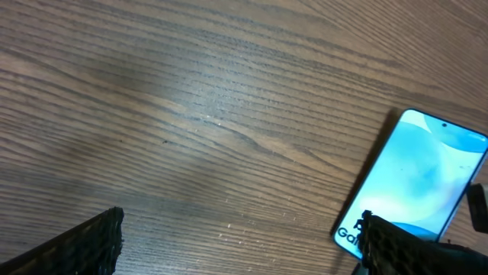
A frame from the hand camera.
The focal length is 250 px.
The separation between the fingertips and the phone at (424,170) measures 0.228 meters.
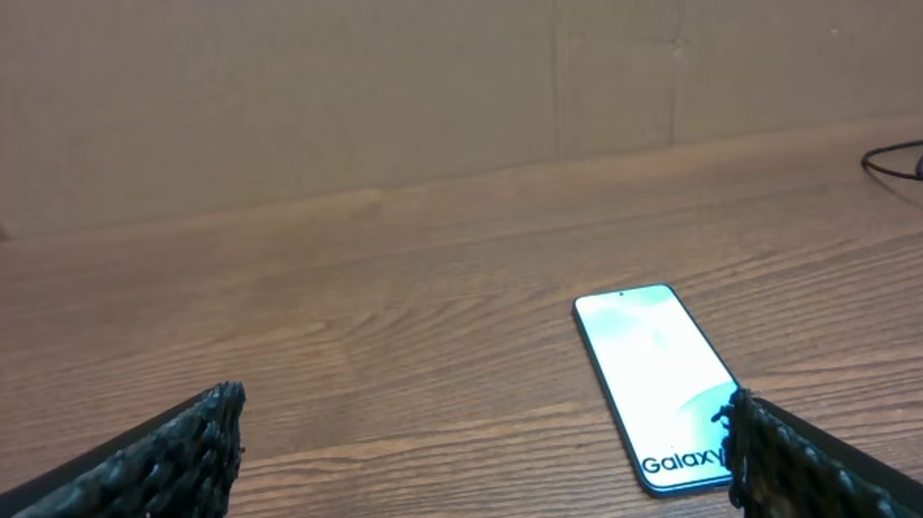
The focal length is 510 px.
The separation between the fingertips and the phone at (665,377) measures 0.239 meters.
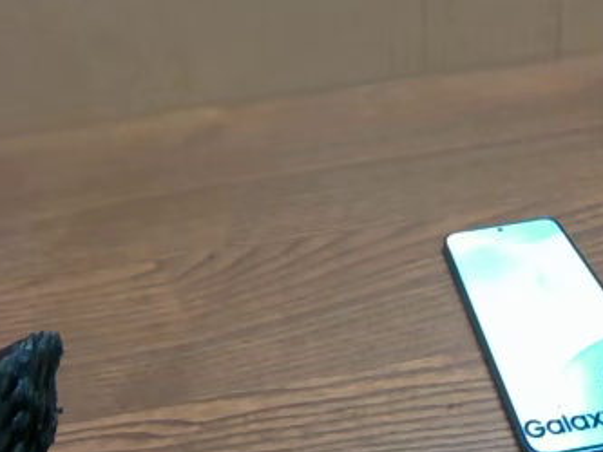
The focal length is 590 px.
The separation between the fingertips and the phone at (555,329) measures 0.237 meters.
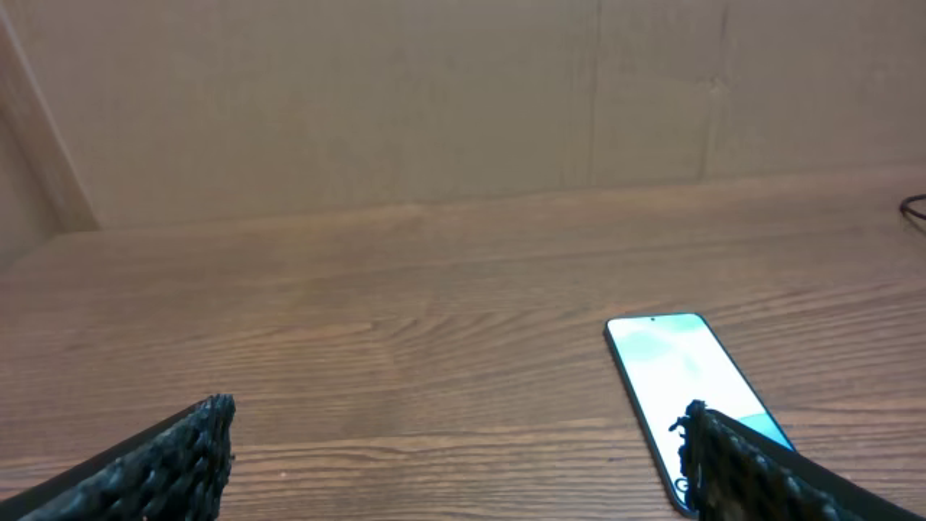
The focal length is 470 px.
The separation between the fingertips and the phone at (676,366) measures 0.269 meters.
